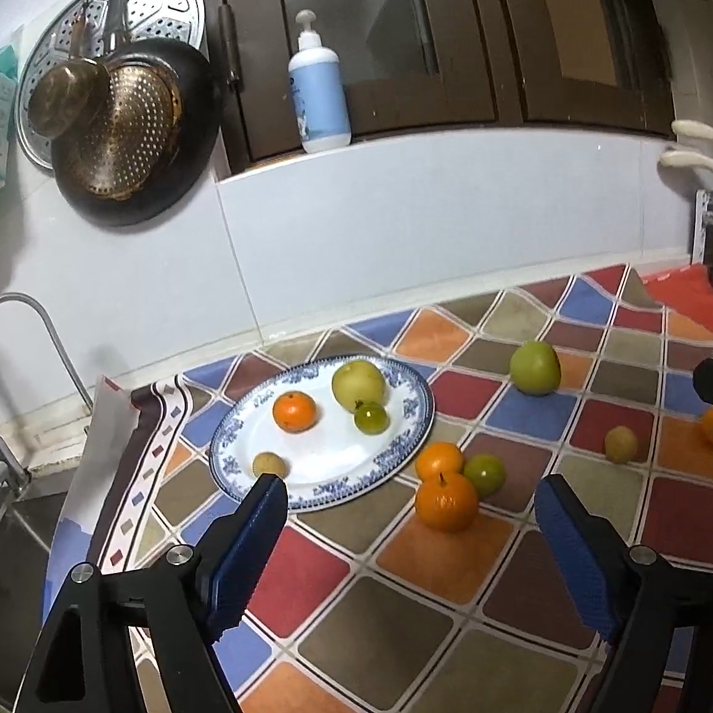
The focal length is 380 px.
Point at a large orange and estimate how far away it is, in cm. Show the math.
Position in the image: (447, 503)
Opposite edges: (414, 502), (478, 502)
Apparent span = 478 - 414 = 64 px
Actual span ~ 4.0 cm
Distance = focal length * actual span / apparent span = 380 * 4.0 / 64 = 23.8 cm
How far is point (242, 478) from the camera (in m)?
0.290
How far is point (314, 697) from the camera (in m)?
0.146
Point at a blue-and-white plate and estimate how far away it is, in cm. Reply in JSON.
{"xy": [334, 464], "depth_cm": 30.2}
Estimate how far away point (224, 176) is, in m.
0.361
